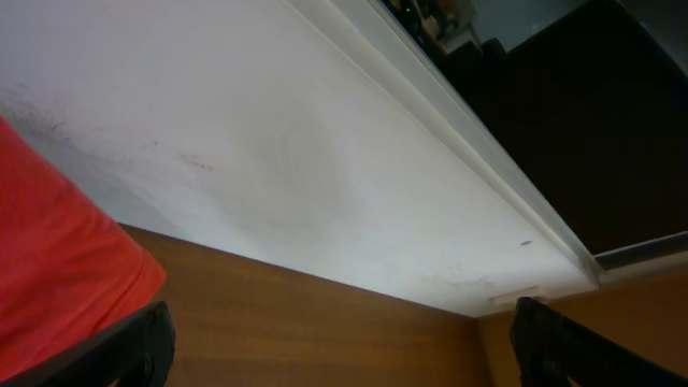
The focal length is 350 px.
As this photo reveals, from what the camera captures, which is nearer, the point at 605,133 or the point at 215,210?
the point at 215,210

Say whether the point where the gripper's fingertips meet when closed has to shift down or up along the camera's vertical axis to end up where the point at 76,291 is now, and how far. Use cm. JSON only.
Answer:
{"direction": "down", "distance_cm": 4.0}

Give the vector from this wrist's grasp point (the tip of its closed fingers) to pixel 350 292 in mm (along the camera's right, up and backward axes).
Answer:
(12, -168, -618)

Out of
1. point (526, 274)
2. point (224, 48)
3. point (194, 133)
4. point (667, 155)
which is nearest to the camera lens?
point (224, 48)

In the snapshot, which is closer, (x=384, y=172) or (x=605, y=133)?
(x=384, y=172)

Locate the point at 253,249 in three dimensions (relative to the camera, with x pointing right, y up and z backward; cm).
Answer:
(-14.1, -8.5, -53.2)

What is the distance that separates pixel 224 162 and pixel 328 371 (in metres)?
0.417

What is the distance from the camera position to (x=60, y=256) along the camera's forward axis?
0.255m

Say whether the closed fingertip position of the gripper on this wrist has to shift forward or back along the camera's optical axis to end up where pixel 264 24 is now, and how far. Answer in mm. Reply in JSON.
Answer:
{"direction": "forward", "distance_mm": 132}

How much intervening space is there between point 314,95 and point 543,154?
3.534 ft

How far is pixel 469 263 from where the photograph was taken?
668 mm

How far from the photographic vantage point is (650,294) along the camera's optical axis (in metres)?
0.877

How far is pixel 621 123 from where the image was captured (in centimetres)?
101.4

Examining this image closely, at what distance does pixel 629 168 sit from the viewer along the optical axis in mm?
966

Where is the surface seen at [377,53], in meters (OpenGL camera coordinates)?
(0.024, 0.105, -0.260)

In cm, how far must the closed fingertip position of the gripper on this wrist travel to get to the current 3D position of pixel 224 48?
21.4

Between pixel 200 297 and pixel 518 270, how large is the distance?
0.615 meters

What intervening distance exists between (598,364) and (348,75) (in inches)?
9.56

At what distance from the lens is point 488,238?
1.859ft

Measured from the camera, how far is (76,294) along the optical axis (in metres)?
0.261

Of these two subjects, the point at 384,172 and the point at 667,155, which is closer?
the point at 384,172

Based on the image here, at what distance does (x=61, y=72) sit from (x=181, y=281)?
11.62 inches

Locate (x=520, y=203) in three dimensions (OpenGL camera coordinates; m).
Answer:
(0.243, -0.013, -0.481)

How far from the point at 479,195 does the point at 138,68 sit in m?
0.387

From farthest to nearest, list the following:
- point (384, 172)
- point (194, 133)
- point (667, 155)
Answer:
point (667, 155) > point (384, 172) > point (194, 133)

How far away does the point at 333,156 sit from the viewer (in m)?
0.352

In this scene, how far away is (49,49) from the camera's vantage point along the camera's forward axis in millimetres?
230
